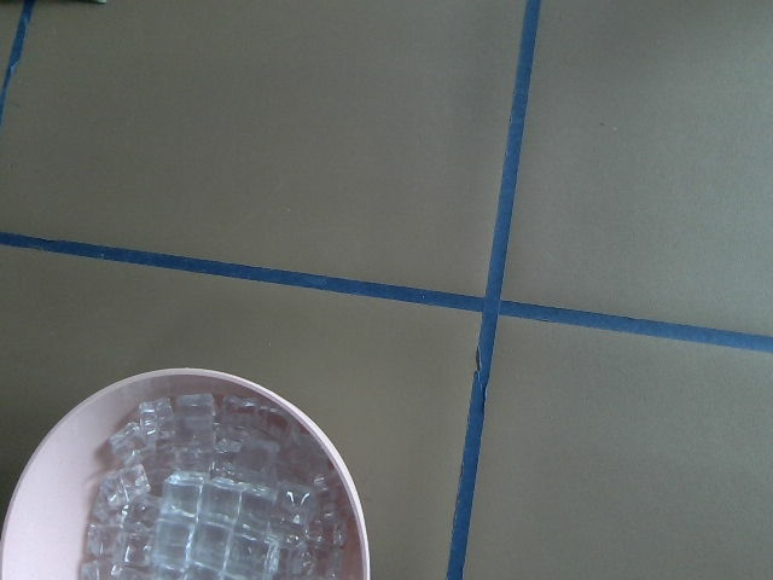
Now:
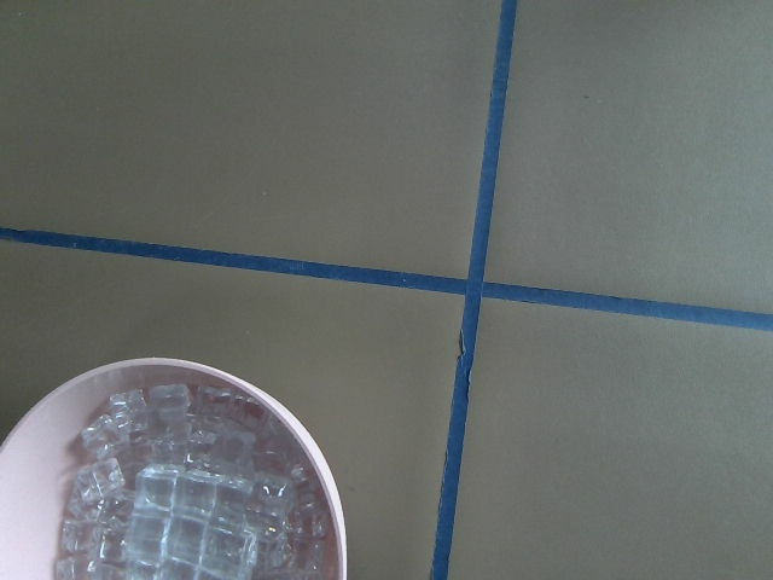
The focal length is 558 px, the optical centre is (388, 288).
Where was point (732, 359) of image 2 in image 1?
[741, 380]
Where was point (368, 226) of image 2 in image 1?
[390, 244]
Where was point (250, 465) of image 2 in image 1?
[274, 474]
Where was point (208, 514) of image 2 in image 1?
[232, 520]
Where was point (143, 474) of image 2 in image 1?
[169, 480]
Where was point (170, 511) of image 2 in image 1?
[196, 517]
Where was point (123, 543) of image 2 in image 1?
[147, 548]
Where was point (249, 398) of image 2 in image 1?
[273, 408]
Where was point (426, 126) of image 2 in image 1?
[447, 148]
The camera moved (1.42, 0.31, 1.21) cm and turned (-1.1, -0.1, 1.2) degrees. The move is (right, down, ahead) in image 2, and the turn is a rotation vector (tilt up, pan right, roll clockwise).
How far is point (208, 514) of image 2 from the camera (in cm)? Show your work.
Match in image 1: (232, 520)
Lens distortion: small
Corrected for the turn = (232, 520) rotated by (1.1, 0.1, -1.2) degrees = (239, 511)
Shift in x = 239 - 208 = 31 px
Pixels from centre = 239 - 388 = -149 px
Depth = (focal length × move right - pixels from centre × move ahead) / shift = (558 × 1.42 - (-149) × 1.21) / 31 = (792.36 - (-180.29)) / 31 = 972.65 / 31 = 31.4 cm
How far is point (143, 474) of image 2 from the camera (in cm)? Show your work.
Match in image 1: (169, 480)
Lens distortion: small
Corrected for the turn = (169, 480) rotated by (1.1, 0.1, -1.2) degrees = (175, 472)
Shift in x = 175 - 143 = 32 px
Pixels from centre = 175 - 388 = -213 px
Depth = (focal length × move right - pixels from centre × move ahead) / shift = (558 × 1.42 - (-213) × 1.21) / 32 = (792.36 - (-257.73)) / 32 = 1050.09 / 32 = 32.8 cm
